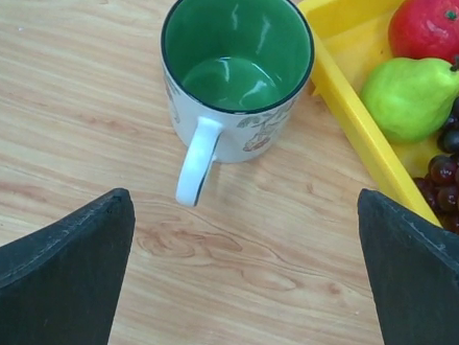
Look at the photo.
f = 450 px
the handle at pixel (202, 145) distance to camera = 28.4 centimeters
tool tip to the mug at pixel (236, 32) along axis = 22.3 centimeters
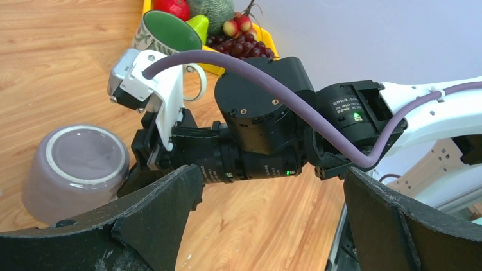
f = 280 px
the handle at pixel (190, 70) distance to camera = 47.3 centimeters
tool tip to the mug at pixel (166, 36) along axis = 33.8 centimeters
